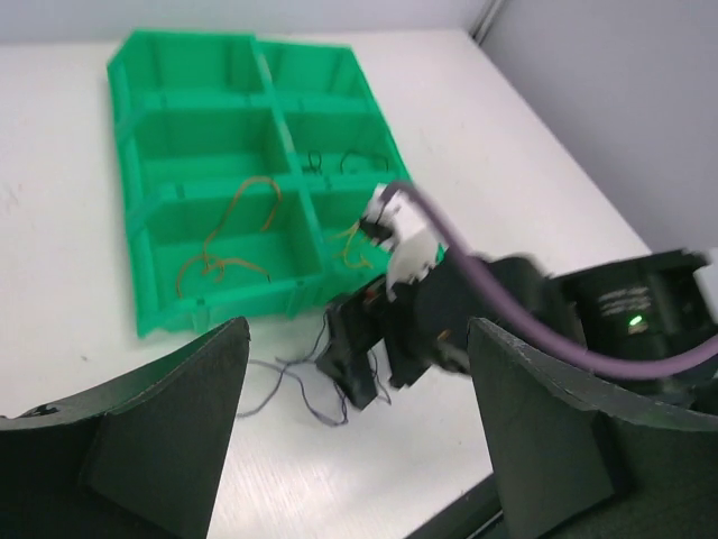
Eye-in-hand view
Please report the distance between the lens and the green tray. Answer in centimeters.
48.4cm.
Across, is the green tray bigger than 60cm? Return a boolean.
False
